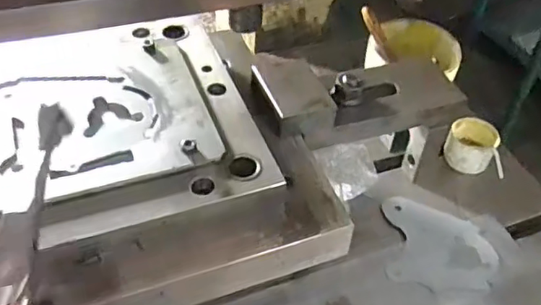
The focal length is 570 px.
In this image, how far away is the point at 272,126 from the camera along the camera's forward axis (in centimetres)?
62.9

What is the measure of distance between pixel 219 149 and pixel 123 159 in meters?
0.085

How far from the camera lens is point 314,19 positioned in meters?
0.964

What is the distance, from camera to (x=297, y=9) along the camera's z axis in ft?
3.102

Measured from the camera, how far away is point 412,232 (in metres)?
0.711

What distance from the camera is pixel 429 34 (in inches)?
33.63

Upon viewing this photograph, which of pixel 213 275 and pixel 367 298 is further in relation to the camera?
pixel 367 298

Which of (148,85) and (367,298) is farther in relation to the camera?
(367,298)

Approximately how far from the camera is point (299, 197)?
0.551 meters

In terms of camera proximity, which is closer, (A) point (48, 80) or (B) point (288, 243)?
(B) point (288, 243)

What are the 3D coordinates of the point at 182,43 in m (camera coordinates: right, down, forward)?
(-0.098, -0.122, 0.636)

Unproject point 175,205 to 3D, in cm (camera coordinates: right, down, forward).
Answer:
(-8.1, 4.5, 48.5)

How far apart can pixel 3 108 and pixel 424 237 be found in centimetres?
49.6

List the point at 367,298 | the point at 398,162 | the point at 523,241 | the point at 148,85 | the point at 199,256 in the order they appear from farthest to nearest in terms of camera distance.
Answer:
the point at 398,162 → the point at 523,241 → the point at 367,298 → the point at 148,85 → the point at 199,256

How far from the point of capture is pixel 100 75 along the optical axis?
0.586m

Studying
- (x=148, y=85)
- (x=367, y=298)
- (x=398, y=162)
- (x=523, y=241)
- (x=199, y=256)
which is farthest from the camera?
(x=398, y=162)

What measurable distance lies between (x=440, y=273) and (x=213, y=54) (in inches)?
14.57

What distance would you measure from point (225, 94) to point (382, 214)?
28.3 cm

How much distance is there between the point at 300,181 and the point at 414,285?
8.24 inches

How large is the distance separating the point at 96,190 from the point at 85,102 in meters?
0.112

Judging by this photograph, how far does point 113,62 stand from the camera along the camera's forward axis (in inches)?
23.56

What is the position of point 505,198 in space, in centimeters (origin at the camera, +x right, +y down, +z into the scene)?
(35.5, 6.9, 83.7)

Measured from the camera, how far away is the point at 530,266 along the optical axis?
2.224 feet
